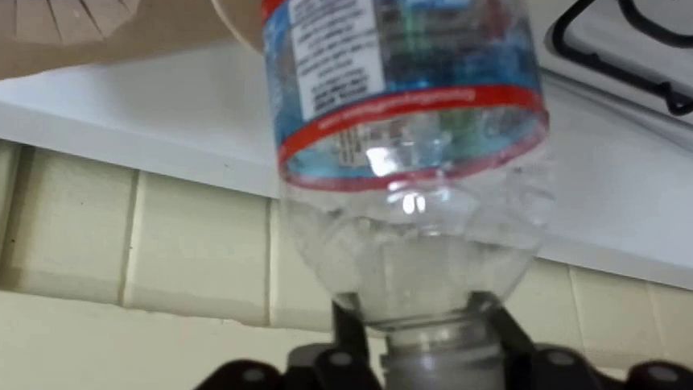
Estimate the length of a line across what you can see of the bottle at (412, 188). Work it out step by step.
True size ≈ 6.1 cm
Endpoints: (281, 201), (551, 175)
Size in the image = sqrt((551 - 281)^2 + (201 - 175)^2) = 271 px
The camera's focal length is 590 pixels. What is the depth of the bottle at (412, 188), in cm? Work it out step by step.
Distance from the camera = focal length * true size / size in the image = 590 * 6.1 / 271 = 13.3 cm
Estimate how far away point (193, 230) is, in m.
0.351
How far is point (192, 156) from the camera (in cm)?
31.5
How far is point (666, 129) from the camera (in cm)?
45.4
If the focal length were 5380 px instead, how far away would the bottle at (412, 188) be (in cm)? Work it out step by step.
Distance from the camera = focal length * true size / size in the image = 5380 * 6.1 / 271 = 121.1 cm
